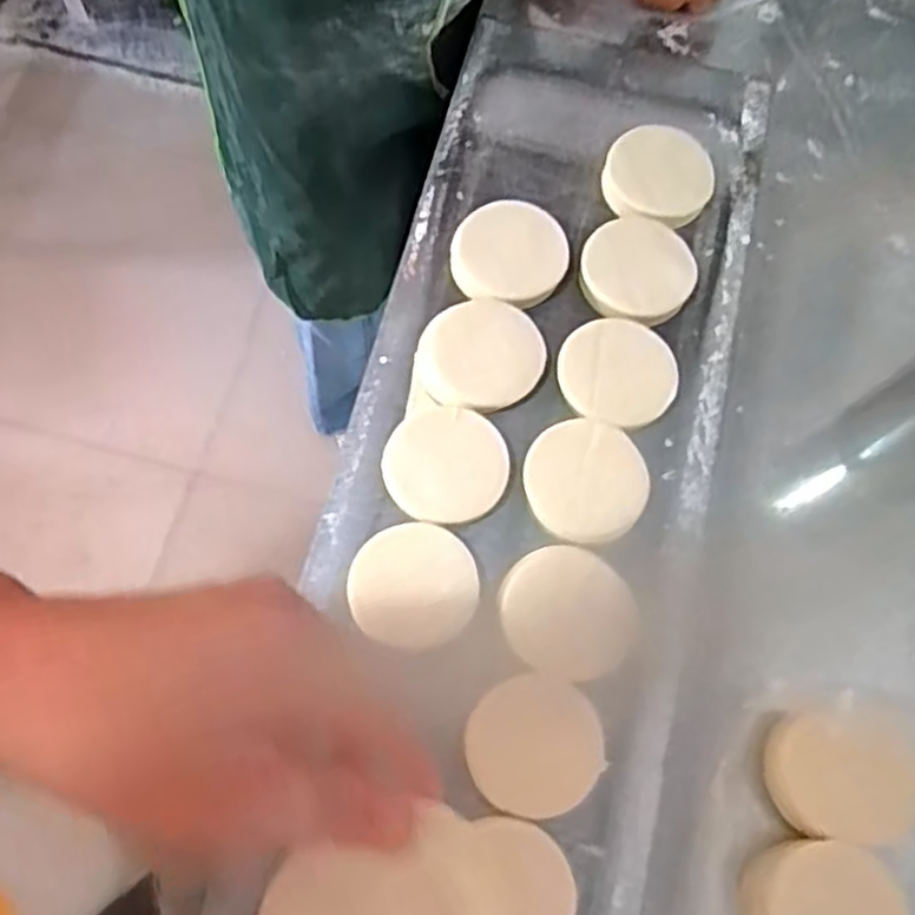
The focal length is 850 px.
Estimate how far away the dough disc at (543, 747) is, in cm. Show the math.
Endpoints: (535, 673), (535, 821)
Actual size ≈ 9.5 cm
Size in the image = 821 - 673 = 148 px
Distance from the camera = focal length · actual size / size in the image = 850 · 9.5 / 148 = 54.6 cm
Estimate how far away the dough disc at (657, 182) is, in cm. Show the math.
Endpoints: (601, 176), (714, 176)
Actual size ≈ 9.2 cm
Size in the image = 714 - 601 = 113 px
Distance from the camera = focal length · actual size / size in the image = 850 · 9.2 / 113 = 69.2 cm
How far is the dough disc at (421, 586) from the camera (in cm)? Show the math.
Endpoints: (346, 586), (480, 586)
Actual size ≈ 9.0 cm
Size in the image = 480 - 346 = 134 px
Distance from the camera = focal length · actual size / size in the image = 850 · 9.0 / 134 = 57.1 cm
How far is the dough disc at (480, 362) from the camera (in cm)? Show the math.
Endpoints: (414, 355), (547, 355)
Actual size ≈ 9.8 cm
Size in the image = 547 - 414 = 133 px
Distance from the camera = focal length · actual size / size in the image = 850 · 9.8 / 133 = 62.6 cm
